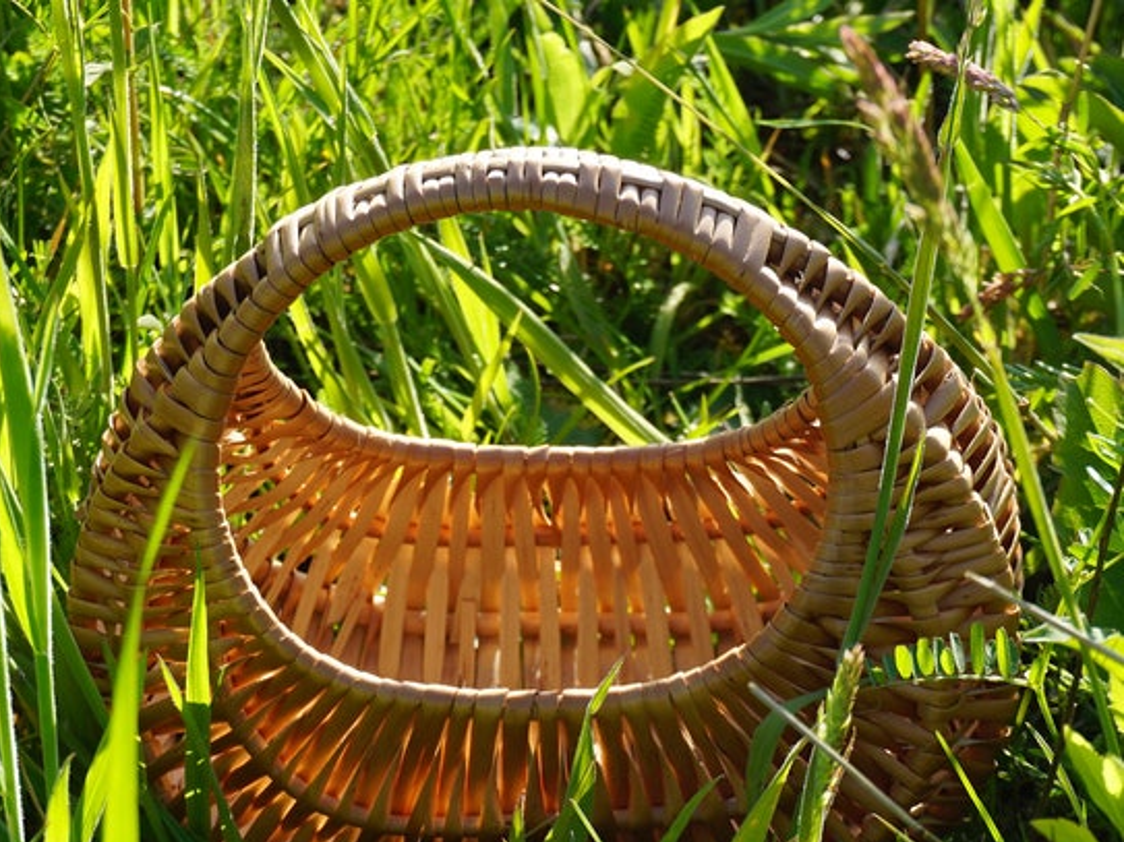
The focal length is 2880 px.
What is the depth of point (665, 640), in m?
0.919
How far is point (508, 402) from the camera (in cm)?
99.7
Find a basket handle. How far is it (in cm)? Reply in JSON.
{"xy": [559, 185], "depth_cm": 72.9}
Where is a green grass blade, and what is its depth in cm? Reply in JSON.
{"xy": [553, 354], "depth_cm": 88.5}
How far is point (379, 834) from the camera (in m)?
0.810
